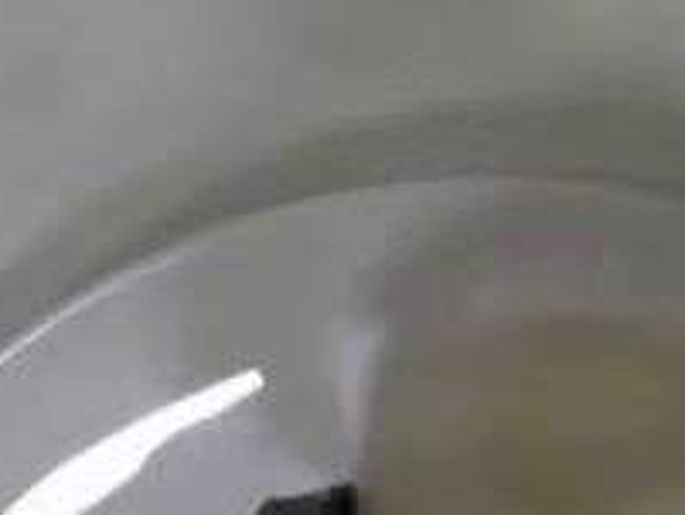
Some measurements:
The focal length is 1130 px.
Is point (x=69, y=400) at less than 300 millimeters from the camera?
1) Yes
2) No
1
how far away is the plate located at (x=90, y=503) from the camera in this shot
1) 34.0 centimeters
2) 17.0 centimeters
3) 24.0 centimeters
3
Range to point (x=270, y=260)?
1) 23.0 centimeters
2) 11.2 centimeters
1
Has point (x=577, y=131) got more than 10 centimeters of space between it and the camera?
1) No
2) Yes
2
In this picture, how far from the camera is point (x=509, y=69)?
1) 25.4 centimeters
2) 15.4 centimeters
1
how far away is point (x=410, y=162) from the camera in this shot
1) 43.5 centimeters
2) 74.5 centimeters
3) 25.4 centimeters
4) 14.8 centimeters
3
